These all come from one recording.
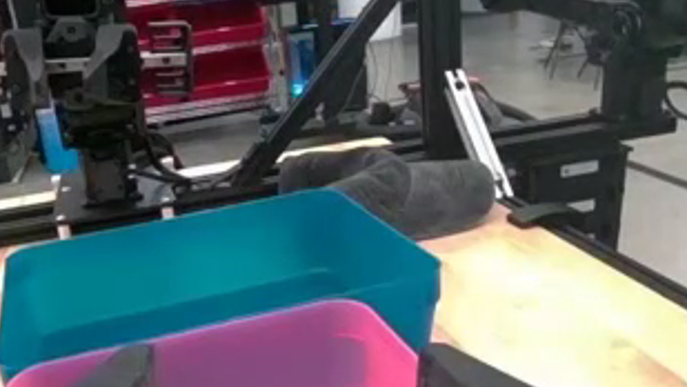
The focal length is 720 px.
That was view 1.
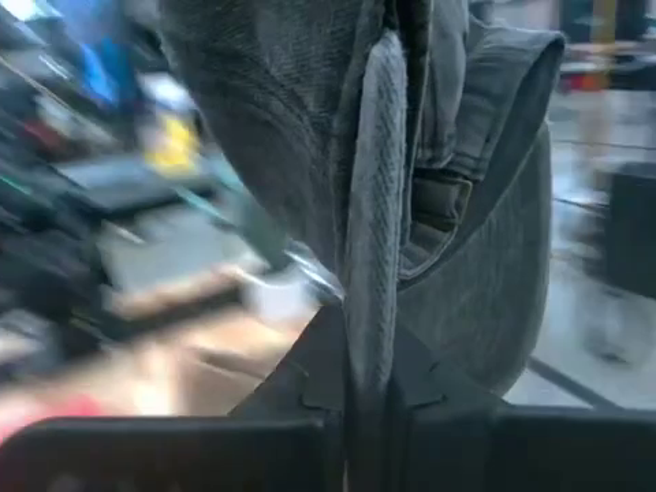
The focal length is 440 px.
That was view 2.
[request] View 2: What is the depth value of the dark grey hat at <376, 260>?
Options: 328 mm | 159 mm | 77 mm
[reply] 77 mm
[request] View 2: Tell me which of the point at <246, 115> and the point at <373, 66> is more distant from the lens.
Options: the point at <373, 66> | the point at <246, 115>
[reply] the point at <246, 115>
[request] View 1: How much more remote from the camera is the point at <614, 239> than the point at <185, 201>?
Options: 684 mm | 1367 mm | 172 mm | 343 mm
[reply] 172 mm
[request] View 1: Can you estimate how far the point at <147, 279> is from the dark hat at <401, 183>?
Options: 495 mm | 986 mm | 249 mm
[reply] 249 mm
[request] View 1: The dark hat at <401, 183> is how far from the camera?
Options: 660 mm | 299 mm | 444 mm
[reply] 660 mm
